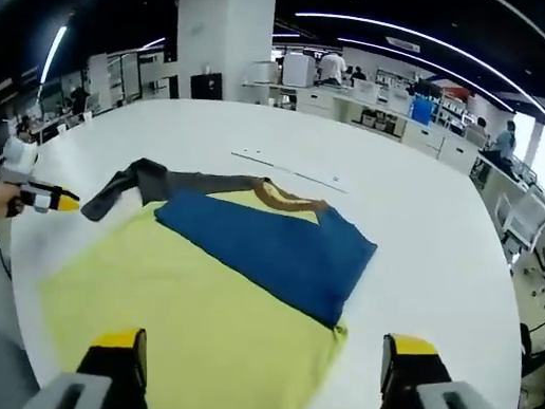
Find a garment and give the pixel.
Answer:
(269, 252)

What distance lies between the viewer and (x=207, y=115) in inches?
34.40

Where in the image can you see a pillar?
(225, 35)

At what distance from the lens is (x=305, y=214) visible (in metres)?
0.34

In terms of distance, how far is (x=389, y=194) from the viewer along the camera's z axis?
1.425ft

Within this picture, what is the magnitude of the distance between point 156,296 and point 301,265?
17.3 cm

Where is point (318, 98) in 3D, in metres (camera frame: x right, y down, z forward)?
(0.479, -1.101, 2.093)

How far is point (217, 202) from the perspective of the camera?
35.1 centimetres

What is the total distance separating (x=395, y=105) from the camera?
1.84 m

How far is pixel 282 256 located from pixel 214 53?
9.703 ft

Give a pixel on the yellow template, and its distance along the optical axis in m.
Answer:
(185, 331), 0.180 m

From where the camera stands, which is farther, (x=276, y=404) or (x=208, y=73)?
(x=208, y=73)

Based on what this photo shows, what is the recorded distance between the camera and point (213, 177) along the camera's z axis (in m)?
0.42

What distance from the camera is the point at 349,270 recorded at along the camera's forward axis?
25.4 cm

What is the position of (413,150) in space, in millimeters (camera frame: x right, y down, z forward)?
(577, -237, 767)

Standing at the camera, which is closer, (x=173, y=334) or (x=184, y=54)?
(x=173, y=334)

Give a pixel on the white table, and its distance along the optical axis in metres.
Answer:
(417, 246), 0.310 metres

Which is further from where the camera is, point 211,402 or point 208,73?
point 208,73

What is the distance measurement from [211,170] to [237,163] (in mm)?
63

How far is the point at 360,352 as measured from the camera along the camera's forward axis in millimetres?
174

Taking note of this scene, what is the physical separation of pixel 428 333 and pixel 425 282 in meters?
0.08
